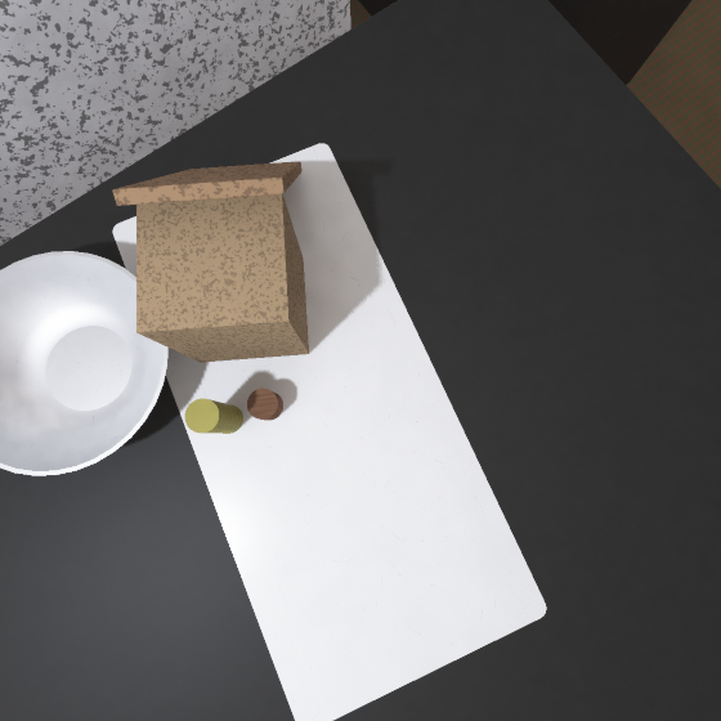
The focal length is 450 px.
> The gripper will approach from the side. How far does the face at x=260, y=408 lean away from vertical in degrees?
90
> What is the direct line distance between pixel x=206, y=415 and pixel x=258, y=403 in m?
0.047
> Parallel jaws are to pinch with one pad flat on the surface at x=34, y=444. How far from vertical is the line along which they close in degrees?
51
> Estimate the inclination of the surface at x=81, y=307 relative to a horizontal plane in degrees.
36
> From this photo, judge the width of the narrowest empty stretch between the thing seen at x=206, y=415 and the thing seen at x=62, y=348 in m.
0.029
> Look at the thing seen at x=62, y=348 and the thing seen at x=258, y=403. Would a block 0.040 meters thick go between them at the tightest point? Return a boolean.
True
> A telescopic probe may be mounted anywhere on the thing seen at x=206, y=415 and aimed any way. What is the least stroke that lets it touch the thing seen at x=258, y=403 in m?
0.010
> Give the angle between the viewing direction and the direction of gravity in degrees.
9
